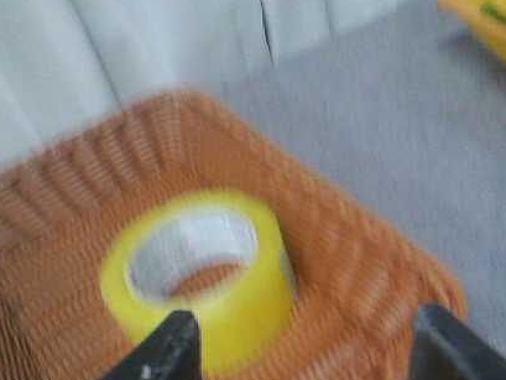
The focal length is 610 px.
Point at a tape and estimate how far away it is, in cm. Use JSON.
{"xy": [204, 229], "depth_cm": 39.4}
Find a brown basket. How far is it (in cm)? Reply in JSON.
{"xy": [20, 329], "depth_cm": 40.2}
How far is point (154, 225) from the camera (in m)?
0.384
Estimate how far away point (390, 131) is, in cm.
51.3
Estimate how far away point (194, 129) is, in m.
0.483
